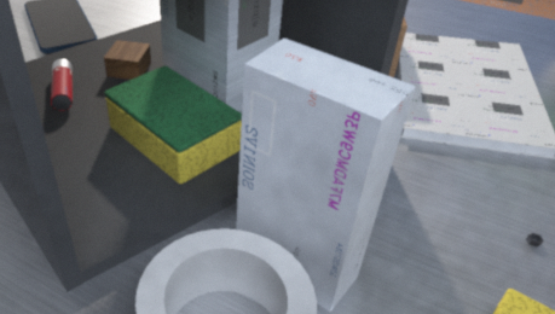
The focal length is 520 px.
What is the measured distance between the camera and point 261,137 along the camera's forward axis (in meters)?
0.32

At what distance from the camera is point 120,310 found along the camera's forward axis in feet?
1.17

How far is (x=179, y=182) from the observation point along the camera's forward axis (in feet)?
1.44

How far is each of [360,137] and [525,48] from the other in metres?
0.50

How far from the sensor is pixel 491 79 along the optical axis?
0.61 meters

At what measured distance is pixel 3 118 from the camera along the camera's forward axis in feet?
0.96

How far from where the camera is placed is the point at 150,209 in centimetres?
41.6

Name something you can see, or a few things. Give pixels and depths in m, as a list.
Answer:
- sponge (174, 122): 0.439 m
- box (221, 7): 0.430 m

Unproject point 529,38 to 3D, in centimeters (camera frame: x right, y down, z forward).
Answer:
(31.1, -15.0, 72.0)

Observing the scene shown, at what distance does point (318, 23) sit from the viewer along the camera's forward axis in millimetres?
525

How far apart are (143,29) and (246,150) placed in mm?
378

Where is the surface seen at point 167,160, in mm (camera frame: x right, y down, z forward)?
(-94, 3, 435)

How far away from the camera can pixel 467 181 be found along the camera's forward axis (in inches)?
19.55
